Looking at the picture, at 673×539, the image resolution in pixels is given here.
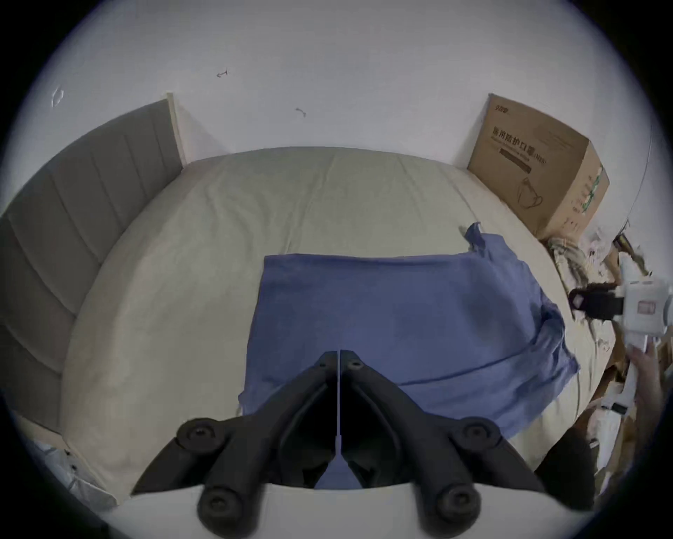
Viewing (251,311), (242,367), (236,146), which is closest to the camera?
(242,367)

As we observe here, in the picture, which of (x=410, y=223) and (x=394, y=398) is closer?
(x=394, y=398)

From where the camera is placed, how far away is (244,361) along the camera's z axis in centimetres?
21.3

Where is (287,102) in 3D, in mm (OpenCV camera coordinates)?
(-200, -686, 608)

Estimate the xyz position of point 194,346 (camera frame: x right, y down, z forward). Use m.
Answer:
(-0.194, 0.103, 0.213)

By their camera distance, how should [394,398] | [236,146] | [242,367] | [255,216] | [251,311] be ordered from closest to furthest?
[394,398], [242,367], [251,311], [255,216], [236,146]

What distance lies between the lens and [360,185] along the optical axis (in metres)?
0.52

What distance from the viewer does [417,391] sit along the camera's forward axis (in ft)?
0.67

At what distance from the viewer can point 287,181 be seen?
0.52 metres

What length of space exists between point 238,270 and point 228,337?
11.7 cm

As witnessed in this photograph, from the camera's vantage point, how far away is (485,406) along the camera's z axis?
0.18 meters

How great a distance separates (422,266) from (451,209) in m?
0.30

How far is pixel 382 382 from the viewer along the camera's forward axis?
0.07 metres

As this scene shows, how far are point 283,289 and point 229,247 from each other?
5.75 inches

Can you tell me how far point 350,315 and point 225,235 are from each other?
0.935 feet

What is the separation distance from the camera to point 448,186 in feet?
2.04

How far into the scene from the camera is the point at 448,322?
10.77 inches

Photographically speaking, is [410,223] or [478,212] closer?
[410,223]

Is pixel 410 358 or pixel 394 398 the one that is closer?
pixel 394 398

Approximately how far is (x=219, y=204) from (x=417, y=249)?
1.554 ft

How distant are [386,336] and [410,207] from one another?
0.36m

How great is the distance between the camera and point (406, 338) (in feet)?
0.83

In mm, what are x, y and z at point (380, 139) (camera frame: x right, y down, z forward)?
(199, -601, 773)
